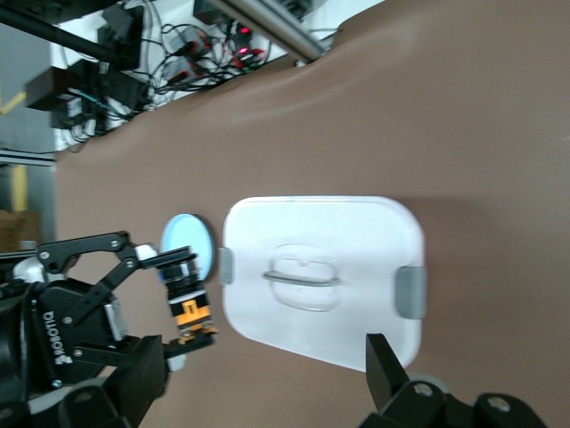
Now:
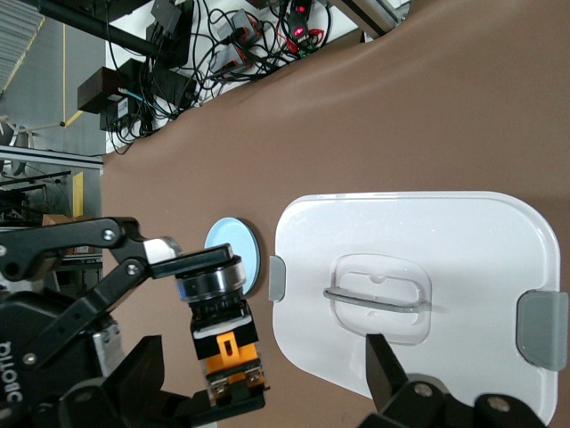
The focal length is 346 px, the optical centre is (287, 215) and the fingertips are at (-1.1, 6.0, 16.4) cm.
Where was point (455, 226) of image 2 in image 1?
[356, 222]
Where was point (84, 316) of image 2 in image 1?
[102, 293]
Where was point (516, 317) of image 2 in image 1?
[393, 286]
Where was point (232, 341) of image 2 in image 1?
[193, 305]
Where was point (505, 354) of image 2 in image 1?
[386, 311]
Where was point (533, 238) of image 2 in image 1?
[404, 230]
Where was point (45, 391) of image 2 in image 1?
[77, 340]
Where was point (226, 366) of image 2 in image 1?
[190, 320]
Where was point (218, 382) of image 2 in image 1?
[185, 330]
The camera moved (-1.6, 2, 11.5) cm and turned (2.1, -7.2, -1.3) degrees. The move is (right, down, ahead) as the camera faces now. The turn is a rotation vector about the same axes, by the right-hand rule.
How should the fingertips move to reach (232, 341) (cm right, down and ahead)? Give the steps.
Same point in image 1: (193, 305)
Lens distortion: small
With the camera's turn undone = (193, 305) rotated by (-2.1, 7.2, 1.3) degrees = (236, 315)
Parallax in y = 315 - 341 = -26 px
Pixels from centre = 315 - 215 = 100 px
Depth = (focal length * move down - pixels from centre * move ahead) / parallax = (346 * 2 - 100 * 11.5) / (-26) = (692 - 1150) / (-26) = -458 / (-26) = 17.6 cm
Right of the camera = (x - centre x) * depth / focal length = (232 - 287) * 17.6 / 346 = -2.8 cm
Down from the camera = (y - centre y) * depth / focal length = (341 - 215) * 17.6 / 346 = 6.4 cm
From the fingertips = (right, down, depth) - fingertips = (-2.8, 6.4, 17.6) - (-1.1, 6.0, 16.4) = (-1.7, 0.4, 1.2) cm
If I closed now, would that point be between the fingertips? maybe
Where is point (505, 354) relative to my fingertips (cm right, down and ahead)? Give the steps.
Same point in image 1: (386, 311)
Lens distortion: small
With the camera's turn undone = (386, 311) rotated by (-2.1, 7.2, 1.3) degrees = (434, 332)
Parallax in x = 434 - 505 = -71 px
Pixels from centre = 434 - 287 = 147 px
Depth = (focal length * move right - pixels from centre * move ahead) / parallax = (346 * (-1.6) - 147 * 11.5) / (-71) = (-553.6 - 1690.5) / (-71) = -2244.1 / (-71) = 31.6 cm
Right of the camera: about 20.2 cm
Down from the camera: about 12.8 cm
From the fingertips = (right, down, depth) - fingertips = (20.2, 12.8, 31.6) - (-1.1, 6.0, 16.4) = (21.3, 6.8, 15.2) cm
If I closed now, would that point be between the fingertips? no
